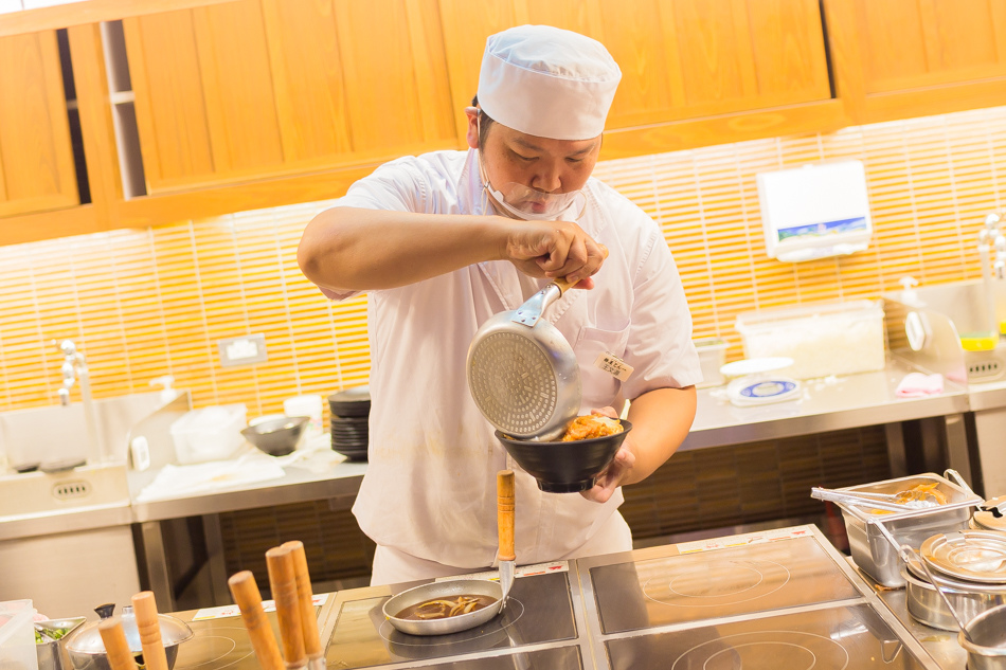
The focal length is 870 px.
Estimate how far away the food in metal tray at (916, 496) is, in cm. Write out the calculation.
Edge pixels: (892, 500), (946, 496)
Real size ≈ 8.1 cm
Size in the image = √((946 − 892)² + (500 − 496)²) = 54 px
Depth = focal length × real size / size in the image = 870 × 8.1 / 54 = 130.5 cm
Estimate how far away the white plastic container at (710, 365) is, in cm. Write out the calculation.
Edge pixels: (709, 337), (709, 387)
Real size ≈ 16.9 cm
Size in the image = 387 − 337 = 50 px
Depth = focal length × real size / size in the image = 870 × 16.9 / 50 = 294.1 cm
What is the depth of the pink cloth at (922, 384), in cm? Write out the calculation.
Edge pixels: (896, 387), (943, 384)
Real size ≈ 13.6 cm
Size in the image = √((943 − 896)² + (387 − 384)²) = 47 px
Depth = focal length × real size / size in the image = 870 × 13.6 / 47 = 251.7 cm
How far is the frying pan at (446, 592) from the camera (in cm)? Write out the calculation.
Edge pixels: (382, 611), (502, 601)
Real size ≈ 17.7 cm
Size in the image = √((502 − 382)² + (611 − 601)²) = 120 px
Depth = focal length × real size / size in the image = 870 × 17.7 / 120 = 128.3 cm
